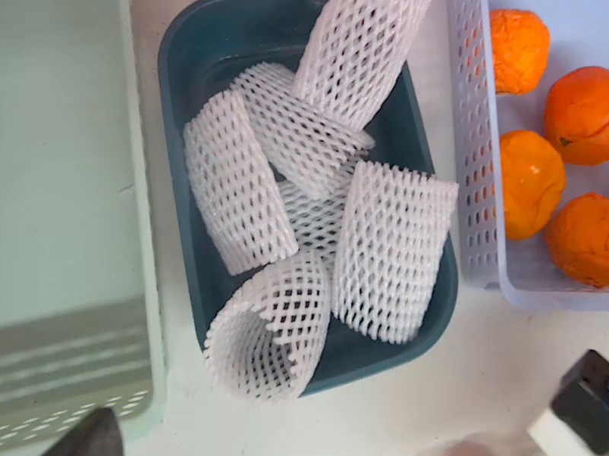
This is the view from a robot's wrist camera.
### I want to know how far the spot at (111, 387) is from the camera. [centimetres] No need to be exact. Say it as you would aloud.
Thirty-six centimetres.

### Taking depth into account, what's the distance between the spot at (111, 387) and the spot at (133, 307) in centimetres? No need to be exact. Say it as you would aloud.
Five centimetres.

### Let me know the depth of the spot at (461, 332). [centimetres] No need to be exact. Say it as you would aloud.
Thirty-nine centimetres.

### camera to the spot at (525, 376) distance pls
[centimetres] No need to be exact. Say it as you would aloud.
Thirty-nine centimetres.

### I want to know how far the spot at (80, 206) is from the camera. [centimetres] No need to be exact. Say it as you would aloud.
Thirty-seven centimetres.

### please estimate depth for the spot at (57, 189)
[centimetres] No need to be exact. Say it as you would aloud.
Thirty-seven centimetres.

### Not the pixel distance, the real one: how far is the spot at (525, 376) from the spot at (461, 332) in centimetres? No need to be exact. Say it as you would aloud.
Six centimetres.

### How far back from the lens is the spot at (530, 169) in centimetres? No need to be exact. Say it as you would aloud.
Thirty-five centimetres.

